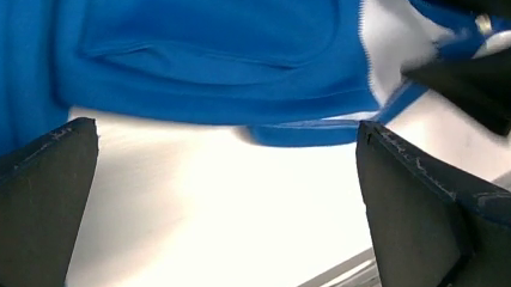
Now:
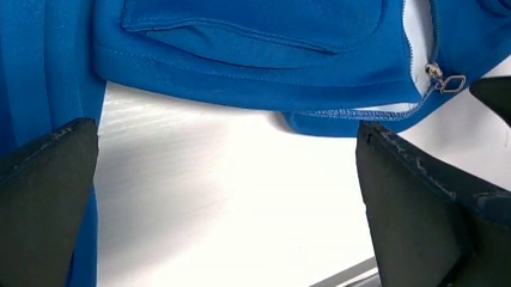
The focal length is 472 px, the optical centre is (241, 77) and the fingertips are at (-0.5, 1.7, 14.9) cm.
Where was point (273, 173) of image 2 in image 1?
[241, 185]
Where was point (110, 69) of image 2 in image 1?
[73, 93]
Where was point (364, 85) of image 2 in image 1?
[324, 97]
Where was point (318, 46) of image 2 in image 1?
[276, 61]
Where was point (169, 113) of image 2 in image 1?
[133, 132]
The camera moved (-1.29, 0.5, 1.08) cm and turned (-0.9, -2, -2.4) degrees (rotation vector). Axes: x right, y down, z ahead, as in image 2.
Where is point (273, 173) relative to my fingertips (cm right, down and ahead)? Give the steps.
Same point in image 1: (241, 185)
Lens distortion: small
With the camera's turn undone = (241, 185) rotated by (0.9, 2, 2.4) degrees = (253, 178)
Shift in x = 253 − 273 = -20 px
Pixels from centre = 253 − 241 = 12 px
Depth = (focal length × move right − pixels from centre × move ahead) ÷ shift = (472 × (-1.29) − 12 × 1.08) ÷ (-20) = (-608.88 − 12.96) ÷ (-20) = -621.84 ÷ (-20) = 31.1 cm
Right of the camera = (x − centre x) × depth ÷ focal length = (273 − 241) × 31.1 ÷ 472 = 2.1 cm
Down from the camera = (y − centre y) × depth ÷ focal length = (173 − 77) × 31.1 ÷ 472 = 6.3 cm
From the fingertips = (right, down, depth) − fingertips = (2.1, 6.3, 31.1) − (-0.5, 1.7, 14.9) = (2.6, 4.6, 16.2) cm
Between the fingers? no
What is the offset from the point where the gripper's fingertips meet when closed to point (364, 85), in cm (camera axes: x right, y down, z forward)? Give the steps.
Same point in image 1: (324, 97)
Lens distortion: small
With the camera's turn undone = (324, 97) rotated by (0.9, 2, 2.4) degrees = (340, 94)
Shift in x = 340 − 364 = -24 px
Pixels from centre = 340 − 241 = 99 px
Depth = (focal length × move right − pixels from centre × move ahead) ÷ shift = (472 × (-1.29) − 99 × 1.08) ÷ (-24) = (-608.88 − 106.92) ÷ (-24) = -715.8 ÷ (-24) = 29.8 cm
Right of the camera = (x − centre x) × depth ÷ focal length = (364 − 241) × 29.8 ÷ 472 = 7.8 cm
Down from the camera = (y − centre y) × depth ÷ focal length = (85 − 77) × 29.8 ÷ 472 = 0.5 cm
From the fingertips = (right, down, depth) − fingertips = (7.8, 0.5, 29.8) − (-0.5, 1.7, 14.9) = (8.3, -1.2, 14.9) cm
Between the fingers? no
